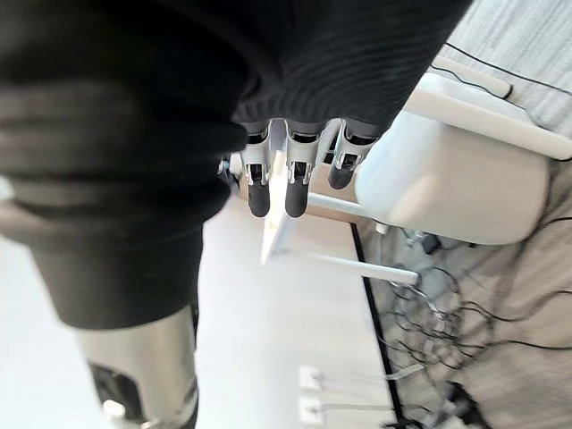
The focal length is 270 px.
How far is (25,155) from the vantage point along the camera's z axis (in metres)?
0.039

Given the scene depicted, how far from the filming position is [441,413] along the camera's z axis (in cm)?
94.2

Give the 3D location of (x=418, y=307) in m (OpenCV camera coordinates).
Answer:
(0.598, 0.356, 1.152)

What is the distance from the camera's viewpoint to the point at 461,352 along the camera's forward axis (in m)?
0.910

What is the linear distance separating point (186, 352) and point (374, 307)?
1411 mm

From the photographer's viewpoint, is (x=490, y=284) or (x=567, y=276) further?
(x=490, y=284)

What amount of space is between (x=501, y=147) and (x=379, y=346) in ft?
2.998

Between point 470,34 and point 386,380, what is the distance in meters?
1.444

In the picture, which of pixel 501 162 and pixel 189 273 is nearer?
pixel 189 273

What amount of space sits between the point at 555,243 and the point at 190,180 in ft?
3.179

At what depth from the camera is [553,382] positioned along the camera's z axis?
63.5cm

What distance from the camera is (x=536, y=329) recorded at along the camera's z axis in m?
0.697

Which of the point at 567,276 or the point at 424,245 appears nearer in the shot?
the point at 567,276

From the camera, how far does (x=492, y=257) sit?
853 millimetres

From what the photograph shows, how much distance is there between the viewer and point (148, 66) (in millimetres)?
39

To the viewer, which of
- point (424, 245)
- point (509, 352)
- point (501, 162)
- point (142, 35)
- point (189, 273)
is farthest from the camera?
point (424, 245)

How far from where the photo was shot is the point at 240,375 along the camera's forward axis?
101.4 cm

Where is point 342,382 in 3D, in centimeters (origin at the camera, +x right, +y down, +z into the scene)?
(25.3, 61.9, 106.0)

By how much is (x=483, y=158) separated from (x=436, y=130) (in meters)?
0.134

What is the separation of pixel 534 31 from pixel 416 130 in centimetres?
57.7

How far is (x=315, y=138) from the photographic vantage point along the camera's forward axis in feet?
0.427

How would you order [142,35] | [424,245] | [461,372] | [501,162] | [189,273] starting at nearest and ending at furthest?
[142,35]
[189,273]
[501,162]
[461,372]
[424,245]

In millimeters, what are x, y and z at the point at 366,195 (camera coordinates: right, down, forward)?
(297, -98, 906)
